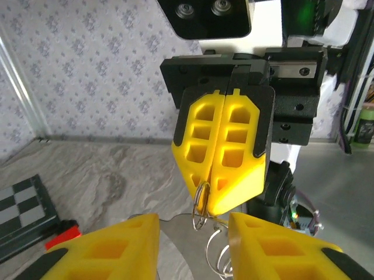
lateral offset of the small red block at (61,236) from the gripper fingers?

24.8cm left

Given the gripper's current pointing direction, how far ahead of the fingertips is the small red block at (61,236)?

23.9cm

